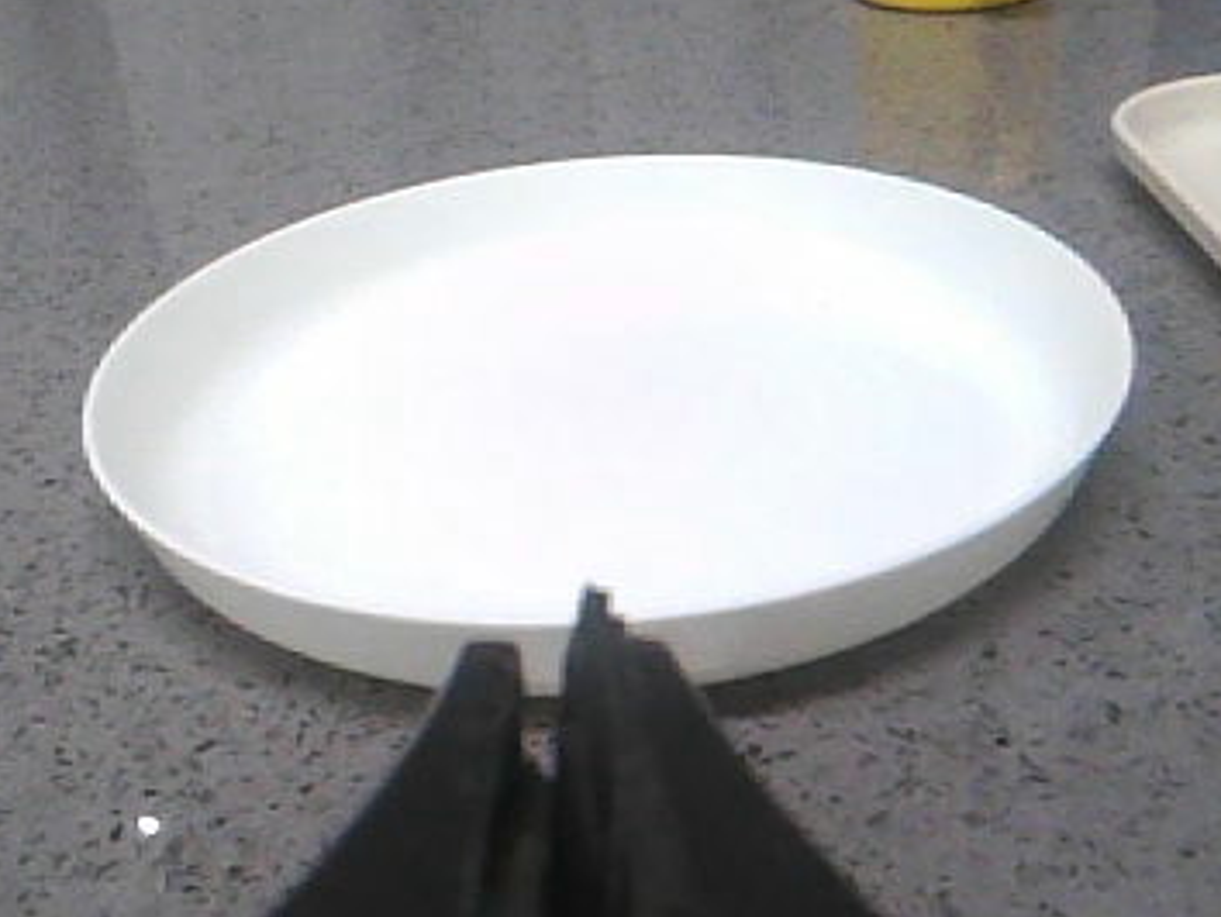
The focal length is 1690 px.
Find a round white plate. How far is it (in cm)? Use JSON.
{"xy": [605, 394], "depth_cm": 32.7}
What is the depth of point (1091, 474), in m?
0.287
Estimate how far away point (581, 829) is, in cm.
10.4
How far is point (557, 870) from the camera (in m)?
0.108
